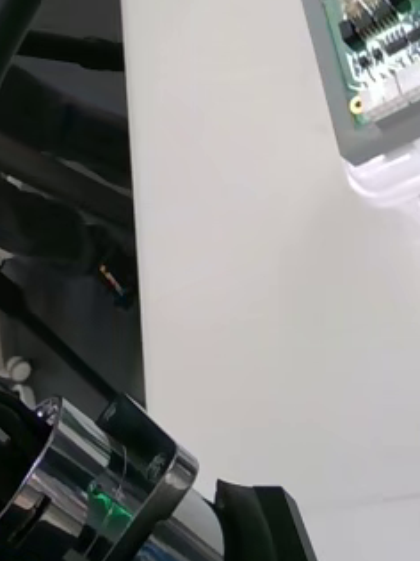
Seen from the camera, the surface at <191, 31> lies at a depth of 27 inches.
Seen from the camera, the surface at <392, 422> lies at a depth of 18 inches.
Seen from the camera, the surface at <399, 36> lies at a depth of 14 inches.
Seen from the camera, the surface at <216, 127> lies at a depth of 24 inches.
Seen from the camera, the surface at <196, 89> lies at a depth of 26 inches.
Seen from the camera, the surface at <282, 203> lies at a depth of 22 inches.
